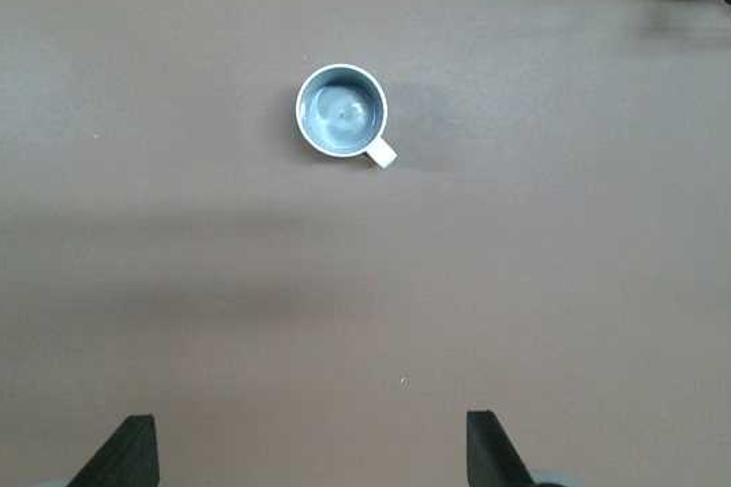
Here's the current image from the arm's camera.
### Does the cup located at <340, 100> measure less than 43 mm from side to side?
nope

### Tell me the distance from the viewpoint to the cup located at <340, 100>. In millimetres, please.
The cup located at <340, 100> is at a depth of 554 mm.

